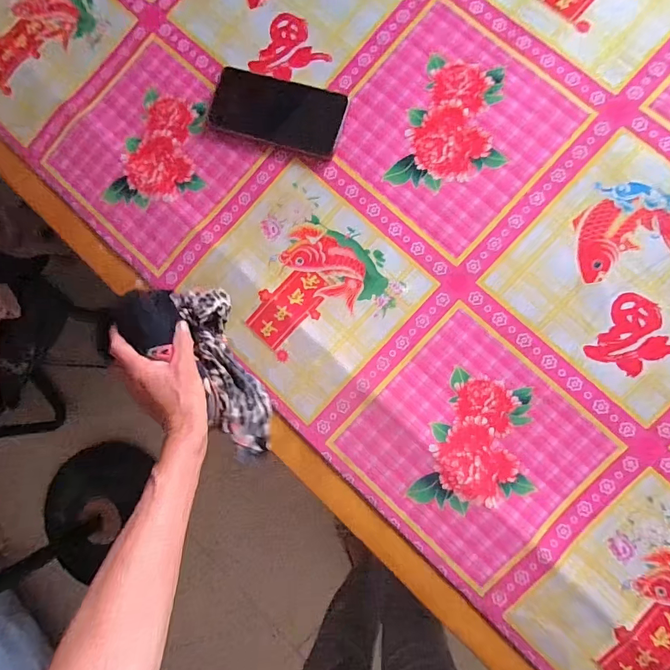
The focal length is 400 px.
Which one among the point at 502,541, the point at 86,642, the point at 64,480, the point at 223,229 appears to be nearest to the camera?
the point at 86,642

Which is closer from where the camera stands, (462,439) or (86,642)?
(86,642)

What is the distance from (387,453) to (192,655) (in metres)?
0.979

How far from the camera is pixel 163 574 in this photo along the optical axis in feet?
1.088

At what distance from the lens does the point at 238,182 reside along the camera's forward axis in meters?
0.493

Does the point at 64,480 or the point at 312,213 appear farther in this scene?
the point at 64,480

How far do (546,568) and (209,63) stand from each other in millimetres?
702

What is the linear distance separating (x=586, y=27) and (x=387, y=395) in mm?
462

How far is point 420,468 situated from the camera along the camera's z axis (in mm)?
443

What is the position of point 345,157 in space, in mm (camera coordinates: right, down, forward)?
(12, -210, 476)

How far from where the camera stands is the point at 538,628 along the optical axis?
42.2cm

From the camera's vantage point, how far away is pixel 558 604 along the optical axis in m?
0.420

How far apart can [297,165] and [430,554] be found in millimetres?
473

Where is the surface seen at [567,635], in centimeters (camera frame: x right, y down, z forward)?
(24.2, 31.3, 41.8)

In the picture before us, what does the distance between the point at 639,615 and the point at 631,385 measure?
23.4 centimetres

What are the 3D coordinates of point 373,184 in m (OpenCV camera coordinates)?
(0.045, -0.177, 0.474)

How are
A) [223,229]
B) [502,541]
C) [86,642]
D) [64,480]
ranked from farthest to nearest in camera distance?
1. [64,480]
2. [223,229]
3. [502,541]
4. [86,642]

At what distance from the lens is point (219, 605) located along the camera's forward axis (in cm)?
108.2

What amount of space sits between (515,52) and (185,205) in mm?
423

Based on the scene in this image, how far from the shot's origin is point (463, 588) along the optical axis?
433 millimetres

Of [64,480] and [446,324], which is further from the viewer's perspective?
[64,480]

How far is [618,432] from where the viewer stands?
42.5 cm

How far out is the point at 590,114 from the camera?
43.9 cm
